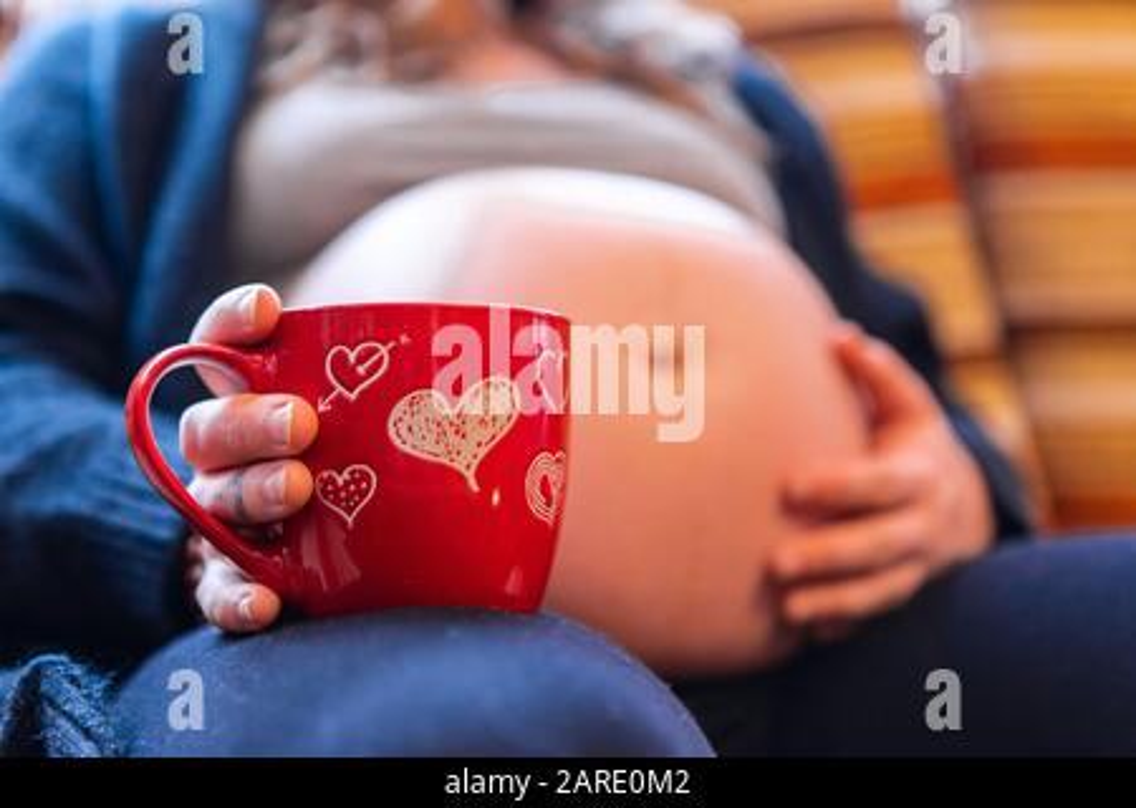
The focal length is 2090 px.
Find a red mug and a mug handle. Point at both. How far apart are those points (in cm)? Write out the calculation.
Red mug: at (400, 455), depth ≈ 59.2 cm
Mug handle: at (165, 473), depth ≈ 59.3 cm
Gap in the image plane ≈ 6.7 cm
Depth gap = 59.3 - 59.2 = 0.1 cm
Straight-line distance = √(gap in the image plane² + depth gap²) = √(6.7² + 0.1²) = 6.7 cm
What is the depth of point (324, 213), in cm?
87.6
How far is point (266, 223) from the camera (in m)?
0.871
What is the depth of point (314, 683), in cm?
55.6
